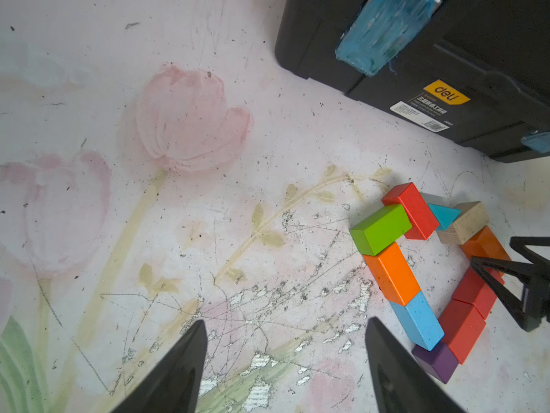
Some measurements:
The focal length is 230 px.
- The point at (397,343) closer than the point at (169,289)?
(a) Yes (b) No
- a
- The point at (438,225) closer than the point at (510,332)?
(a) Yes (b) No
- a
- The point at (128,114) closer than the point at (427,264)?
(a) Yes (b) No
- a
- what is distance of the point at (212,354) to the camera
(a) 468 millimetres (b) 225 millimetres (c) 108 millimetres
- b
